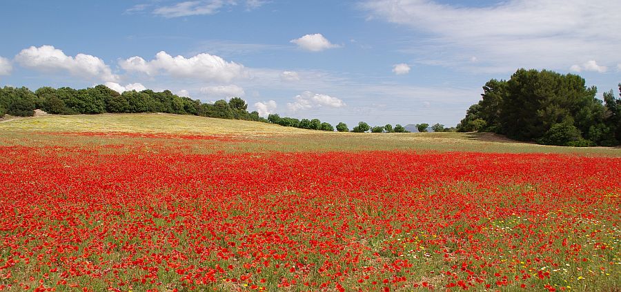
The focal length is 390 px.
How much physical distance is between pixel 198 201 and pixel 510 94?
72.1 m

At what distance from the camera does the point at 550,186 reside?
16.2m

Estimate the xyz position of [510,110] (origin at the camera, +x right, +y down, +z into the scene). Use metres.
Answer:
(36.51, -6.43, 71.50)

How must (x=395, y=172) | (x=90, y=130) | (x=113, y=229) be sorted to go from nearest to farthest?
(x=113, y=229)
(x=395, y=172)
(x=90, y=130)

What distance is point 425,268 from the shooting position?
24.1 ft

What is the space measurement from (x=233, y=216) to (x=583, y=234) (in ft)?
29.2

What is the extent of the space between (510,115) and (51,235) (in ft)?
249

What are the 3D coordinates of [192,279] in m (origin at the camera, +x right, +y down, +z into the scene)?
(-2.00, 2.26, 6.62)

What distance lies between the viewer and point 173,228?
970 cm

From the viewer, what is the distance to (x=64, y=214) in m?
10.6

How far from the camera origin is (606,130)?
58219mm

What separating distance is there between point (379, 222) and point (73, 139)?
40316 millimetres

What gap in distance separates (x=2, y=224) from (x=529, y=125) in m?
71.9

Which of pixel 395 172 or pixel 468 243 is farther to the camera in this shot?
pixel 395 172

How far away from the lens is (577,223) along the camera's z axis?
10.6 meters

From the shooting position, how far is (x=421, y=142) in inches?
2222

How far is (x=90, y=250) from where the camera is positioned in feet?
26.0

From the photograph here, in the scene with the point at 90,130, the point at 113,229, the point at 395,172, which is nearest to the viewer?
the point at 113,229

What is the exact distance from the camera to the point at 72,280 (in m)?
6.57

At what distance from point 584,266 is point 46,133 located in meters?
59.0

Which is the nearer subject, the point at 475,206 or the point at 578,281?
the point at 578,281

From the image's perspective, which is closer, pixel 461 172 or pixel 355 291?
pixel 355 291

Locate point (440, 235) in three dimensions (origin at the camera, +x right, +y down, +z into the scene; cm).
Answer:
(316, 218, 951)
